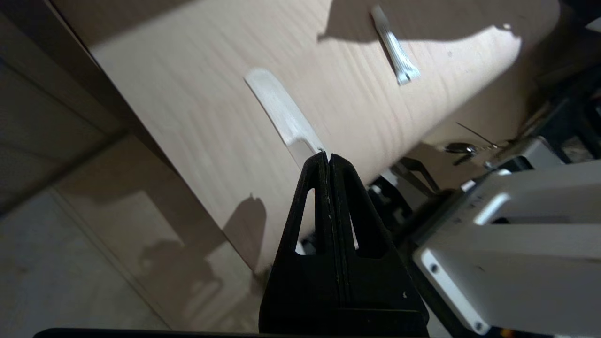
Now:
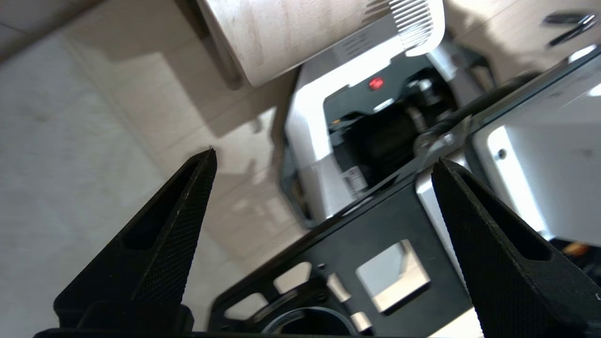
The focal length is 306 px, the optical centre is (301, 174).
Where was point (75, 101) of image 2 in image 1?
[60, 247]
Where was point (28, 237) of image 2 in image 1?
out of view
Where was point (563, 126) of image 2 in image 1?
[461, 252]
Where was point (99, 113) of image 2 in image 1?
[84, 254]
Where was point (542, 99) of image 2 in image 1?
[450, 224]
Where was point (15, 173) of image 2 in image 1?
out of view
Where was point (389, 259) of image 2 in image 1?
out of view
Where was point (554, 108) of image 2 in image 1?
[456, 234]
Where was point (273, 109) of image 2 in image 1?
hidden
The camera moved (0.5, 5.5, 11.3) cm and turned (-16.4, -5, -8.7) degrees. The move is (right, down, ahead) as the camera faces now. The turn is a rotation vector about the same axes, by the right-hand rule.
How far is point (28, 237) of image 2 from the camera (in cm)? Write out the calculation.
Match in image 1: out of view, so can't triangulate
Depth ≈ 96.0 cm
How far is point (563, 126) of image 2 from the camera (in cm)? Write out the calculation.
Match in image 1: (461, 252)
Lens distortion: small
With the camera's turn undone = (461, 252) rotated by (16.4, 5, 8.7) degrees = (482, 190)
Shift in x = 482 - 563 = -81 px
Pixels from centre = 482 - 301 = 181 px
Depth = (focal length · move right - pixels from centre · move ahead) / shift = (306 · 0.5 - 181 · 11.3) / (-81) = (153 - 2045.3) / (-81) = -1892.3 / (-81) = 23.4 cm
